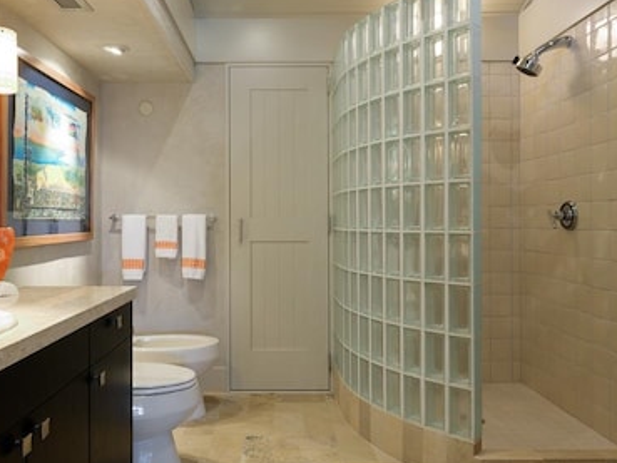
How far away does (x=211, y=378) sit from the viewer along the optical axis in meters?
3.28

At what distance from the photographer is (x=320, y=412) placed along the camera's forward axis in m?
2.99

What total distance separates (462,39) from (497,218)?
152 centimetres

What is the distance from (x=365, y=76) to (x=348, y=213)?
2.21 ft

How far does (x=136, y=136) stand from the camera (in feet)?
10.7

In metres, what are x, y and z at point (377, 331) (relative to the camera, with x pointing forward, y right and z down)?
(2.49, 0.30, 0.45)

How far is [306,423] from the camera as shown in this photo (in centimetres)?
281

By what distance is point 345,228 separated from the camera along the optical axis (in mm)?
2813

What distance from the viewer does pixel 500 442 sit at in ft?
8.02

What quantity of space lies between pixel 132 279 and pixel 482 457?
210 cm

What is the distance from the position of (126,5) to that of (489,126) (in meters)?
2.27

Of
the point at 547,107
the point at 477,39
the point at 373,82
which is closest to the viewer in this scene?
the point at 477,39

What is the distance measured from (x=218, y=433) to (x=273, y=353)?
736 millimetres

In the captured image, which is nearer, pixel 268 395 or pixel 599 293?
pixel 599 293

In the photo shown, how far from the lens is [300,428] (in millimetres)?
2745

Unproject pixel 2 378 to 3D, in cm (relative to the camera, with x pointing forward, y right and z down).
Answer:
(99, -58, 28)

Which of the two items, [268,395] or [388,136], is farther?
[268,395]

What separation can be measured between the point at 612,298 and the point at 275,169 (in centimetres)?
186

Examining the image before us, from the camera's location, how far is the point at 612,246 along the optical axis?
250 centimetres

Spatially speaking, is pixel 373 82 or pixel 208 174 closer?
pixel 373 82

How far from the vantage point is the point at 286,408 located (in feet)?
9.98

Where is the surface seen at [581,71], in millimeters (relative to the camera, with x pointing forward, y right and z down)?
(2719, 1322, -786)

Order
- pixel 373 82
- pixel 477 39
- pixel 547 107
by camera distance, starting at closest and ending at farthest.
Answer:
pixel 477 39
pixel 373 82
pixel 547 107
